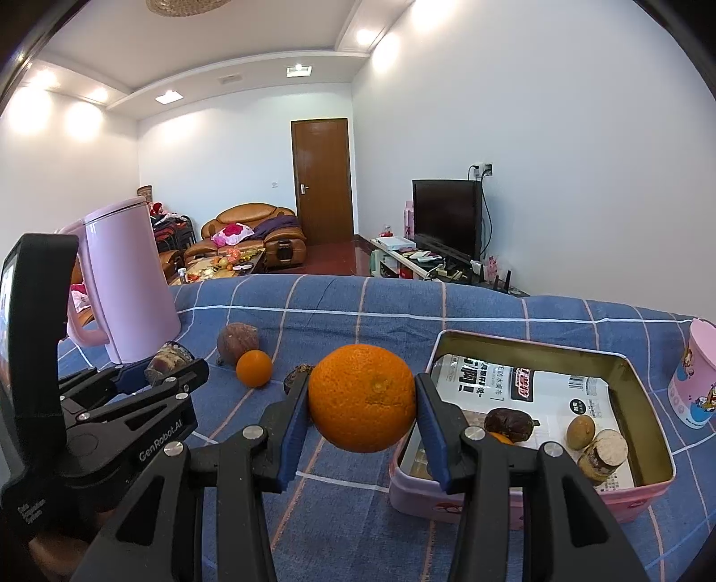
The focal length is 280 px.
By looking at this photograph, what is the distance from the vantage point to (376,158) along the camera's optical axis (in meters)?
3.086

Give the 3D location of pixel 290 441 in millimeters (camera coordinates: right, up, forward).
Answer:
(-21, -41, 76)

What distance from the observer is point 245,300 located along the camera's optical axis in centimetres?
34.3

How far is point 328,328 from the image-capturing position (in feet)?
0.978

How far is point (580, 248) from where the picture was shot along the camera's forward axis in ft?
2.871

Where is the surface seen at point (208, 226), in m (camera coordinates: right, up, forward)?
(-2.174, 1.171, 3.392)

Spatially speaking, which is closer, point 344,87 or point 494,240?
point 494,240

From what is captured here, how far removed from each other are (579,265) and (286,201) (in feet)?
13.076

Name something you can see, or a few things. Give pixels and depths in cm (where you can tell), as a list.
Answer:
- pink tin (645, 488)
- dark fruit (510, 421): 15.7 cm

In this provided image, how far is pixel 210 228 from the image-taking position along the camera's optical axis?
3386 mm

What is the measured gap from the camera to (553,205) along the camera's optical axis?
38.09 inches

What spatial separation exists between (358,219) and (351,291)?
4293mm

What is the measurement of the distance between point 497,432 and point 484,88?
1.798m

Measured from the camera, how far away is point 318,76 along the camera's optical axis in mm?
3069

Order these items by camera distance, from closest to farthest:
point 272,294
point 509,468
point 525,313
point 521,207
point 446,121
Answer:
point 509,468, point 525,313, point 272,294, point 521,207, point 446,121

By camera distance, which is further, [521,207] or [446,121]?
[446,121]

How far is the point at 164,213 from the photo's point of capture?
10.448ft

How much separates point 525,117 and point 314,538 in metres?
1.607
